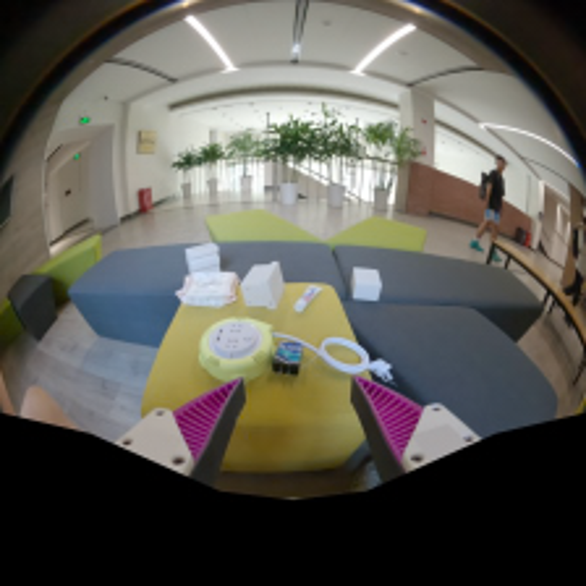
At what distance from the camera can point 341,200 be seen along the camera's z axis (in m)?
3.96

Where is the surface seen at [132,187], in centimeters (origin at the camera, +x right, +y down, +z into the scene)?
(-360.9, -235.7, 371.5)

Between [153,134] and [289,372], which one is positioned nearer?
[289,372]

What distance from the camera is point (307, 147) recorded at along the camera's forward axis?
10.922 ft

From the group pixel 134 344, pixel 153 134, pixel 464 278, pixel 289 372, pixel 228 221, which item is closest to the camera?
pixel 289 372

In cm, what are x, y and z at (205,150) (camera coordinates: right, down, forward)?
(-235.0, -378.9, 490.1)

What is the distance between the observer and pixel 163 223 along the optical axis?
126.49 inches

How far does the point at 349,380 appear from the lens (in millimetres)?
371

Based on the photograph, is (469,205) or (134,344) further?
(469,205)

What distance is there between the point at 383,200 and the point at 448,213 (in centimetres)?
191.9

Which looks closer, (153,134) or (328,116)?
(328,116)

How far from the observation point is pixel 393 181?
410.1cm

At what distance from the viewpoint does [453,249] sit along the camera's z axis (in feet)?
8.29

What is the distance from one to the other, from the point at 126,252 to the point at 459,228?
5347 millimetres

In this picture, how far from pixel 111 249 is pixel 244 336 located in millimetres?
3183

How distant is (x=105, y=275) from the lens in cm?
78.5

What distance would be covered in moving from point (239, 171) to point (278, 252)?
5.54m

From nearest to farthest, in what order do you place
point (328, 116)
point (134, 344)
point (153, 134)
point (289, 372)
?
1. point (289, 372)
2. point (134, 344)
3. point (328, 116)
4. point (153, 134)

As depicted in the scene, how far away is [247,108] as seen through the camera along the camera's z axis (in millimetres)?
4937

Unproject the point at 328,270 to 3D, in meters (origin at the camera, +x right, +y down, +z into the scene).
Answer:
(0.127, -0.079, 0.826)

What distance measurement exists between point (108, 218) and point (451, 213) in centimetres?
782.2

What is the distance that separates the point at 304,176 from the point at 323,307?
473.0 cm

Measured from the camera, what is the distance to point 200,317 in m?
0.51
